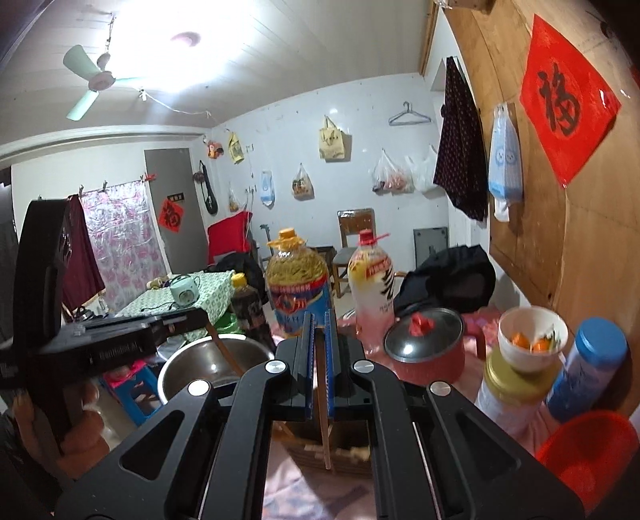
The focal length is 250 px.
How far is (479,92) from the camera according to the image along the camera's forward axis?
745 mm

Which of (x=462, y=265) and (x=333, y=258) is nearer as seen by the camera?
(x=462, y=265)

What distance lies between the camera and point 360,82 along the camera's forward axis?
2041mm

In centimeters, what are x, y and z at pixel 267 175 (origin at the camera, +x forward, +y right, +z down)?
(269.2, -61.6, -93.6)

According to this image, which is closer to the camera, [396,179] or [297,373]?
[297,373]

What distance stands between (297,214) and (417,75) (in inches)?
79.84

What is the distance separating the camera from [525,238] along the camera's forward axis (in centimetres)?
63.6

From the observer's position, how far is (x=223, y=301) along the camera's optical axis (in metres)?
1.880

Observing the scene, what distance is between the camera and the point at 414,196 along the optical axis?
2.305 meters

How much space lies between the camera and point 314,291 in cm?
60.0

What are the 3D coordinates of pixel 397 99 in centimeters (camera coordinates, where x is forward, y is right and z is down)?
(199.8, 75.9, -155.2)

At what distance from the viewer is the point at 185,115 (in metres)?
1.968

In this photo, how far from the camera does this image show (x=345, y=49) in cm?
140.9

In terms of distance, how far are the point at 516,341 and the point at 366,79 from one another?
261.3 cm

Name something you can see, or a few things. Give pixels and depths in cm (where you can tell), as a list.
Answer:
- holder (348, 452): 25.2 cm
- blue-lidded jar (592, 368)

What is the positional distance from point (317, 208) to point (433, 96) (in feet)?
5.678

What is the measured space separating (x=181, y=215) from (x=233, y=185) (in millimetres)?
766

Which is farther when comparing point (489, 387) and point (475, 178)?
point (475, 178)
